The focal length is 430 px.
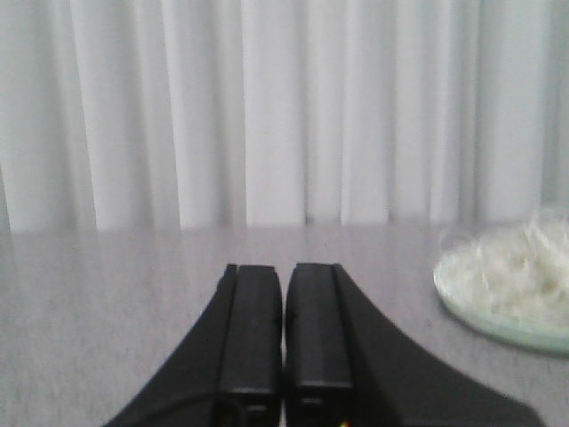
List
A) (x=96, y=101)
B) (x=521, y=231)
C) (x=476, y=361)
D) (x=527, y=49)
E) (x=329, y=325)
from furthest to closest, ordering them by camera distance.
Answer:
(x=96, y=101), (x=527, y=49), (x=521, y=231), (x=476, y=361), (x=329, y=325)

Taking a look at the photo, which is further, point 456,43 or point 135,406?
point 456,43

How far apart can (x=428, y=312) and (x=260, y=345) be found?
36.3cm

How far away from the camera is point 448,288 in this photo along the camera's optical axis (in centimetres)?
41.2

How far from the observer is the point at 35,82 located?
73.1 centimetres

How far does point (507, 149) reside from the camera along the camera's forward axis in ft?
2.305

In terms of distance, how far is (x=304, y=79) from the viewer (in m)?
0.717

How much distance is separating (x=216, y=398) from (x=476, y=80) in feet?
2.466

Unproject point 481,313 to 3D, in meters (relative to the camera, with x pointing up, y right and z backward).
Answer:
(-0.098, 0.160, -0.358)

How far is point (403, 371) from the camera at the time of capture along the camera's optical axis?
0.069 metres

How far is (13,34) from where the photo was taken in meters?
0.705

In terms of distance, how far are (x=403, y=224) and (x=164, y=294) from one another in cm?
40.7

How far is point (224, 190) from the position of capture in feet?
2.543

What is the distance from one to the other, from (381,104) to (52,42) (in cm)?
55.0

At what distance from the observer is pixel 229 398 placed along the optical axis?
70 millimetres

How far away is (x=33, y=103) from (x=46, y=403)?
58.6cm

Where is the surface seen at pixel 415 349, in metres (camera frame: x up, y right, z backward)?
(-0.027, 0.023, -0.076)

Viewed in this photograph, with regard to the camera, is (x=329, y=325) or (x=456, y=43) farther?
(x=456, y=43)

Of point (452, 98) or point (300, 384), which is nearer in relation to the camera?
point (300, 384)

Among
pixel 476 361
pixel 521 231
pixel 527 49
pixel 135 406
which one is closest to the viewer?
pixel 135 406

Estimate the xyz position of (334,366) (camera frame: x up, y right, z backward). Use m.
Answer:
(-0.031, 0.009, -0.080)

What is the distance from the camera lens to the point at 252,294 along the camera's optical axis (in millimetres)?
100

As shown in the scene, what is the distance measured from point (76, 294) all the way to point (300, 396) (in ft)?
1.569
